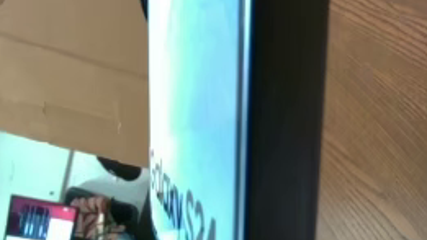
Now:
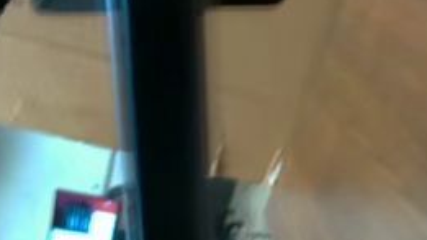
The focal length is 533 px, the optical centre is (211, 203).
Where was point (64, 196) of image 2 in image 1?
[19, 202]
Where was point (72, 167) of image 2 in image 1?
[28, 172]
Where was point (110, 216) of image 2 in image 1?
[67, 223]
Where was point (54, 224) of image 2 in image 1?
[8, 231]
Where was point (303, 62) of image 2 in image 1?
hidden
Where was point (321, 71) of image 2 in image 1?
hidden
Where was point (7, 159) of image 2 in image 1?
out of view
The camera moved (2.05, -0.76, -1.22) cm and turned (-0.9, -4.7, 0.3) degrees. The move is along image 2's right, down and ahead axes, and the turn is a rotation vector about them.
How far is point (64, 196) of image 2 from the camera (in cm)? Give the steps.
Match in image 1: (19, 202)
Lens distortion: small
Without the rotation = (19, 202) rotated by (0.9, 4.7, -0.3) degrees = (67, 195)
Disparity in x = 67 - 64 = 3 px, too small to triangulate
Depth by eye ≈ 256.0 cm
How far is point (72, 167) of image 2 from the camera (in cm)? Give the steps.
Match in image 1: (28, 172)
Lens distortion: small
Without the rotation = (28, 172) rotated by (0.9, 4.7, -0.3) degrees = (75, 165)
Disparity in x = 75 - 72 = 3 px, too small to triangulate
Depth by eye ≈ 359.3 cm
